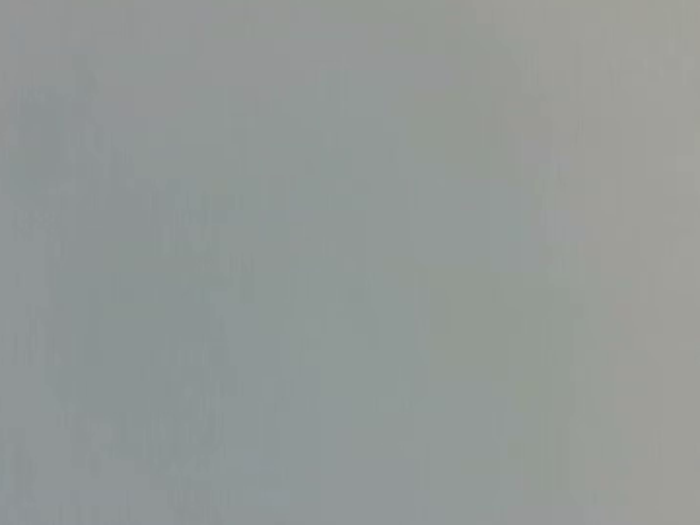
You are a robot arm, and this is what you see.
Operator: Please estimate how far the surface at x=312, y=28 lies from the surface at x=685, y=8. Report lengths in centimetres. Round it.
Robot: 14 cm
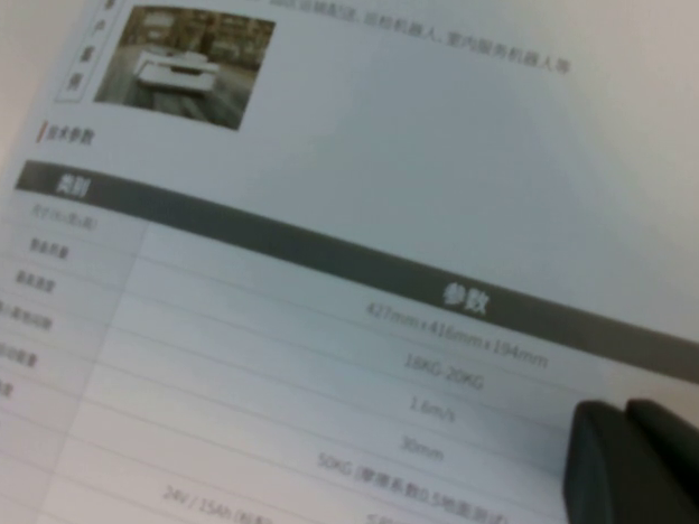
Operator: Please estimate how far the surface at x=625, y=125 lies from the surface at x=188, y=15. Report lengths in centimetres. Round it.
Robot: 11 cm
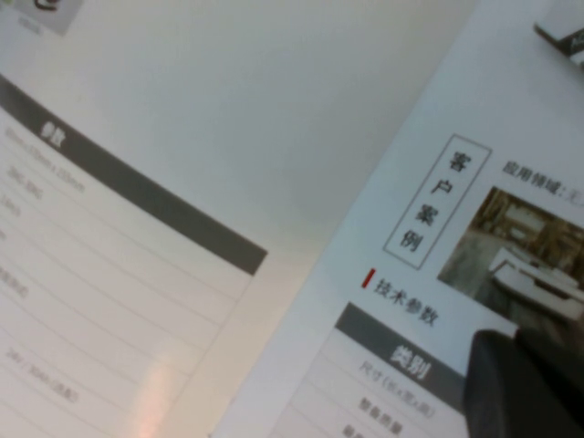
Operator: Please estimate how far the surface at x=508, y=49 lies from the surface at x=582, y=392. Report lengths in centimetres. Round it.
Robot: 10 cm
